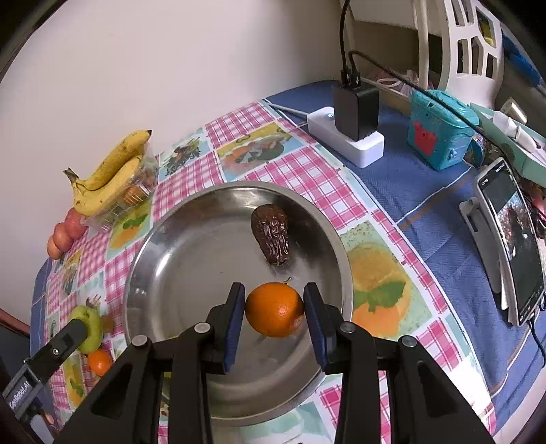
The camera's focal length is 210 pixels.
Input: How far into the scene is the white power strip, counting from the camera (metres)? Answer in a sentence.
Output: The white power strip lies at roughly 0.217 m from the camera.
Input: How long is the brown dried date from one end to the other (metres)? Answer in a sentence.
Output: The real-world length of the brown dried date comes to approximately 0.055 m.
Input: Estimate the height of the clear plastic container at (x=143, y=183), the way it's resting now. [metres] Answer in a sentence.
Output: As it sits, the clear plastic container at (x=143, y=183) is 0.037 m tall.
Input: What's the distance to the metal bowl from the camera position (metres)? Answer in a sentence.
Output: By my estimate, the metal bowl is 0.226 m from the camera.
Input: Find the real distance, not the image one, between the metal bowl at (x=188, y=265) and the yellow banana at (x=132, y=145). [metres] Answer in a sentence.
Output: Between the metal bowl at (x=188, y=265) and the yellow banana at (x=132, y=145), the distance is 0.246 m.
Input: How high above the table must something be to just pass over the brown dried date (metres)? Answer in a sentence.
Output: Measured up from the table, the highest point of the brown dried date is at 0.033 m.
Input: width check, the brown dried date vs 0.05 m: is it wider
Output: no
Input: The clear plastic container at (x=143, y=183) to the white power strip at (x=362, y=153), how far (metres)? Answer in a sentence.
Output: The distance separating the clear plastic container at (x=143, y=183) and the white power strip at (x=362, y=153) is roughly 0.345 m.
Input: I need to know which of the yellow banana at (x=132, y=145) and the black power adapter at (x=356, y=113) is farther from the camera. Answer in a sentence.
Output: Between the yellow banana at (x=132, y=145) and the black power adapter at (x=356, y=113), the greater distance from the camera belongs to the yellow banana.
